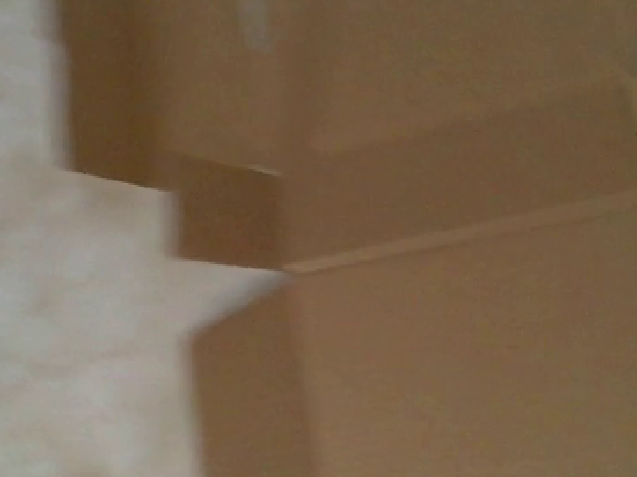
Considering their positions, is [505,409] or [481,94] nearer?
[505,409]

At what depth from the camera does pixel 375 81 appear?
0.983 feet

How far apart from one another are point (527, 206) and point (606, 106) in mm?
50

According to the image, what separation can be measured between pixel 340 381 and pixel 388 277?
1.82 inches

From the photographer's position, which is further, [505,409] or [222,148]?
[222,148]

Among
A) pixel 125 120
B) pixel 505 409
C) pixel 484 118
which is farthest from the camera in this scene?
pixel 125 120

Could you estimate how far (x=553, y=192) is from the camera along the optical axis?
26.6 cm

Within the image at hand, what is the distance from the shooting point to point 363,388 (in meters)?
0.28

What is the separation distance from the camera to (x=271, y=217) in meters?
0.30

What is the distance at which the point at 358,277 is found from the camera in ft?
0.94

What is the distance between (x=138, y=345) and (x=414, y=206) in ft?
0.45

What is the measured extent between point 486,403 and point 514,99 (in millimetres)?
121

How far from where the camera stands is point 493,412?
261 millimetres

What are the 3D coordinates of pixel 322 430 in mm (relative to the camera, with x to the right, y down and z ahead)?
(2, 78, 278)

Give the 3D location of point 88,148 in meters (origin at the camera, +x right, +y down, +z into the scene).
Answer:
(-0.096, -0.037, 0.288)

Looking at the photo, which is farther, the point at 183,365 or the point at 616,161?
the point at 183,365

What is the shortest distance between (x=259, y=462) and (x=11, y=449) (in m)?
0.12

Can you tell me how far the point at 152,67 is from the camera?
0.33 m

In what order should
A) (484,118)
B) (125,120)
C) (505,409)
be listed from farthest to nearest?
(125,120) > (484,118) > (505,409)

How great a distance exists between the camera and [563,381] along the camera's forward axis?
10.09 inches

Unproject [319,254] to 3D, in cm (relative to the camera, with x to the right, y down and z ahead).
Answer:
(0.0, 0.7, 29.0)

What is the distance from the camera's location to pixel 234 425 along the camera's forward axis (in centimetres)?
28.7

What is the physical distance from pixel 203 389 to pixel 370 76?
6.00 inches
